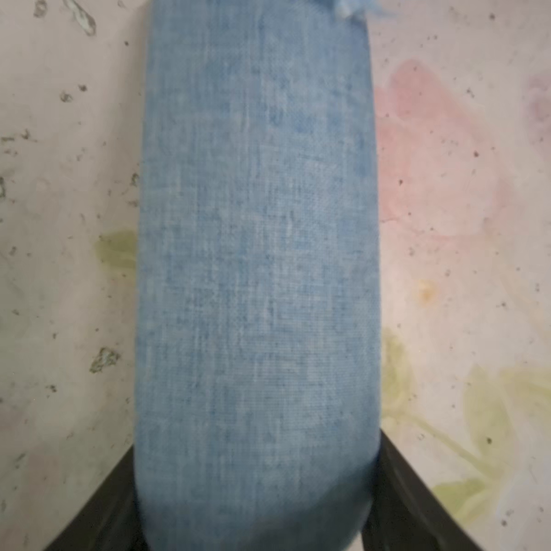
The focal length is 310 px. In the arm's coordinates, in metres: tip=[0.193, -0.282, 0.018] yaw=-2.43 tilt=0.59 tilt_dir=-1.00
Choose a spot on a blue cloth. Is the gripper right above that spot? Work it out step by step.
Blue cloth: at (260, 320)
Going straight down, the gripper lands at: (259, 444)
Error right in the picture ≈ -0.003 m
Error up in the picture ≈ 0.037 m
Picture right, in the arm's axes = (cos(yaw), sin(yaw)) = (cos(-2.43), sin(-2.43)) = (-0.757, -0.653)
Picture up, in the arm's axes = (-sin(yaw), cos(yaw)) = (0.653, -0.757)
Move = error right × picture right + error up × picture up = -0.003 × (-0.757, -0.653) + 0.037 × (0.653, -0.757) = (0.026, -0.026) m
New position = tip + move = (0.193, -0.282) + (0.026, -0.026) = (0.219, -0.308) m
Length of the move = √(0.026² + (-0.026)²) = 0.037 m
Lined up (within 0.02 m)? 0.037 ≥ 0.02, so no
